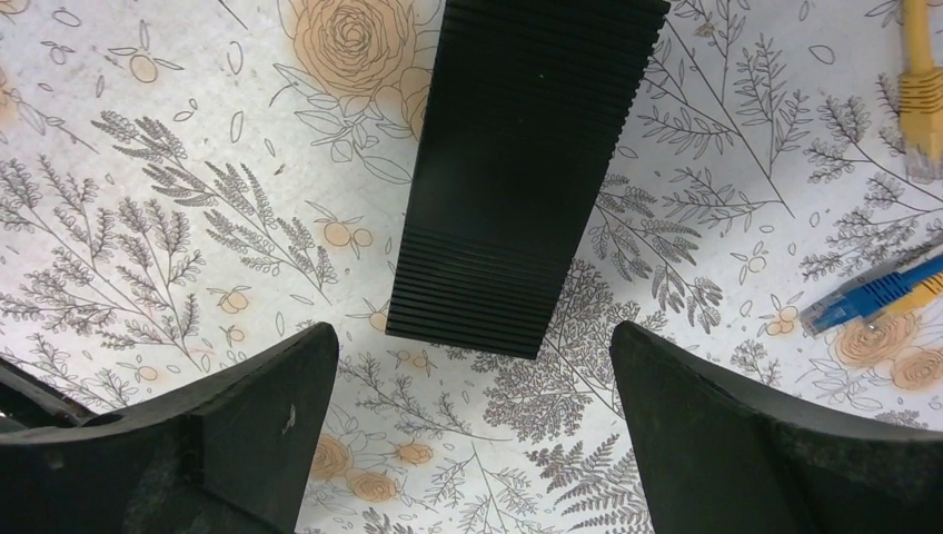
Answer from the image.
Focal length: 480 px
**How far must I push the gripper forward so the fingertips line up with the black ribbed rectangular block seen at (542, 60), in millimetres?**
~65 mm.

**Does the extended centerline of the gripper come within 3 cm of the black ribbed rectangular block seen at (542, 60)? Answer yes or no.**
No.

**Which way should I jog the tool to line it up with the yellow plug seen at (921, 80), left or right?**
Right.

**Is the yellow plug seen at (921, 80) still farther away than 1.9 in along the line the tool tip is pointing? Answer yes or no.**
Yes.

